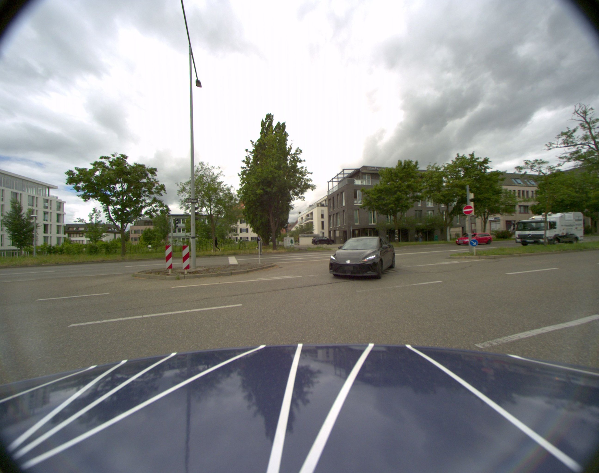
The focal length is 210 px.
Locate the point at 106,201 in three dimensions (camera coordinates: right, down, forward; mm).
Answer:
(-15193, -2922, 16494)

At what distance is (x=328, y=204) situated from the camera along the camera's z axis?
53774mm

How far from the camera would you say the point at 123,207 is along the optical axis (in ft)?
54.8

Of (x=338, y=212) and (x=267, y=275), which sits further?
(x=338, y=212)

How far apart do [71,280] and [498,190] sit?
129ft

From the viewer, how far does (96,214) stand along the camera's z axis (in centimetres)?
2665

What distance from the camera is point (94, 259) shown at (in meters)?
16.3

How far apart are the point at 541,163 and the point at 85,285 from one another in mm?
26514

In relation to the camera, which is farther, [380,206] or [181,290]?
[380,206]

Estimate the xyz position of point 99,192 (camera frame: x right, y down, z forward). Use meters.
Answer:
(-15.72, -3.57, 16.42)

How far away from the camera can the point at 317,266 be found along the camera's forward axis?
1079 cm

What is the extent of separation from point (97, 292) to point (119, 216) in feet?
44.9

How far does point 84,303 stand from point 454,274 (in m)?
12.3

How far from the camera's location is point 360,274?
848 centimetres

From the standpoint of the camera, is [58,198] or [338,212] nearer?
[338,212]

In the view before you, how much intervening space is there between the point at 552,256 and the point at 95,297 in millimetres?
22265

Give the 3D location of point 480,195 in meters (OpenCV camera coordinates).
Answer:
(22.41, -5.47, 26.27)

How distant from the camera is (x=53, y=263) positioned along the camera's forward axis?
14.8 m

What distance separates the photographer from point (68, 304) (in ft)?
18.9

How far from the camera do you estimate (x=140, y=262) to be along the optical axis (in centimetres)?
1585

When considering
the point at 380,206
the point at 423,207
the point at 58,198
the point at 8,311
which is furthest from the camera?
the point at 58,198

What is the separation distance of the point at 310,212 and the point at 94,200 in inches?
1886

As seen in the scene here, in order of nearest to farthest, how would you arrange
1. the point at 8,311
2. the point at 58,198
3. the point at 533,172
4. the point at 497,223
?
the point at 8,311 < the point at 533,172 < the point at 497,223 < the point at 58,198
